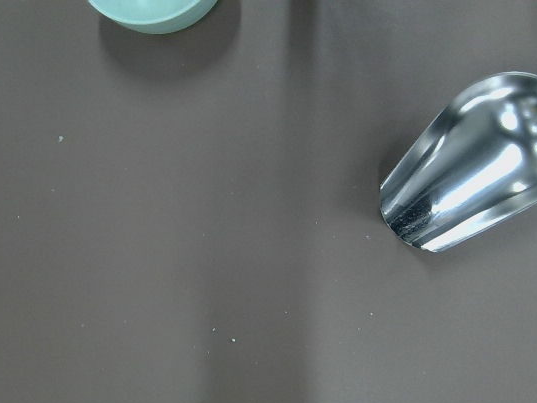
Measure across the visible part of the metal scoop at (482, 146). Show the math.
Real span ≈ 9.7 cm
Endpoints: (457, 96), (517, 212)
Span in pixels = √((517 - 457)² + (212 - 96)²) = 131 px
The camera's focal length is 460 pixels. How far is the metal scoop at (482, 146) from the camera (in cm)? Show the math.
Distance from the camera = focal length · real span / span in pixels = 460 · 9.7 / 131 = 34.1 cm
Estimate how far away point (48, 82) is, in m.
0.440
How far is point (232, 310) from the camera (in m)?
0.400
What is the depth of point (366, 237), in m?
0.383
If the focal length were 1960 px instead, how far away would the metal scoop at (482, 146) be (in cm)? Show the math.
Distance from the camera = focal length · real span / span in pixels = 1960 · 9.7 / 131 = 145.1 cm
